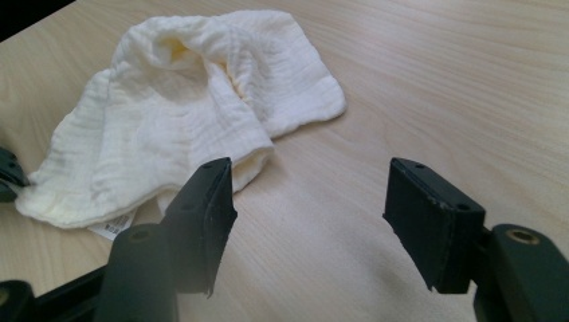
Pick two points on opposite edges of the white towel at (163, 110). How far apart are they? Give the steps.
Real span ≈ 21.6 cm
Edges: (53, 137), (328, 72)
Apparent span = √((328 − 53)² + (137 − 72)²) = 283 px
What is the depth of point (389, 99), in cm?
18.4
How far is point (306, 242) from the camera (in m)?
0.144
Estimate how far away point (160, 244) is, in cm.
6.2
